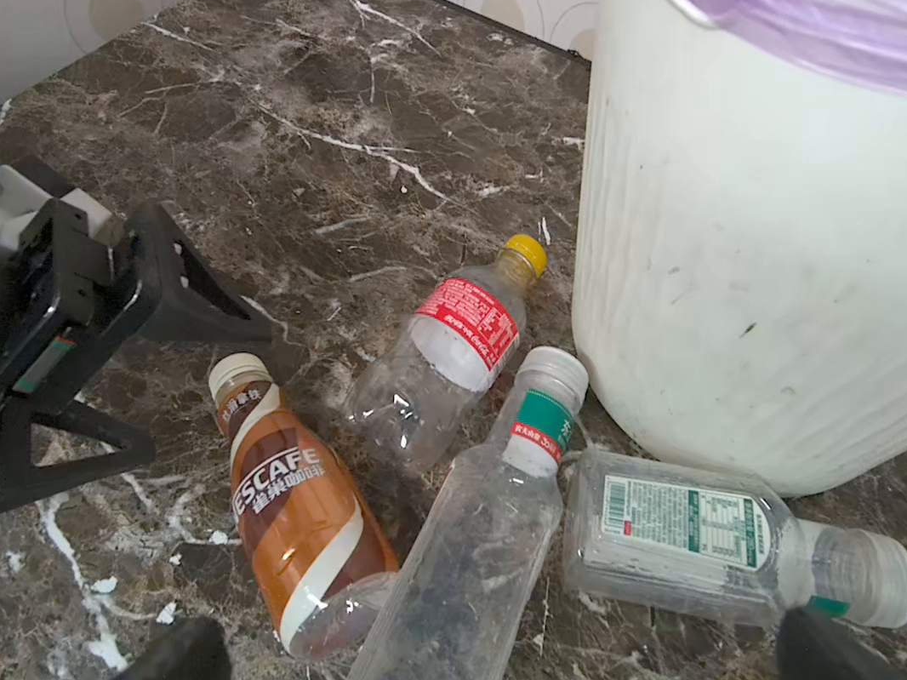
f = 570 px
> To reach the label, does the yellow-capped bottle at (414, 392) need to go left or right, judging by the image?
Right
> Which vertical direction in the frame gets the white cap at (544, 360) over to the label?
Down
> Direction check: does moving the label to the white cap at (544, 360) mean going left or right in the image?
Left
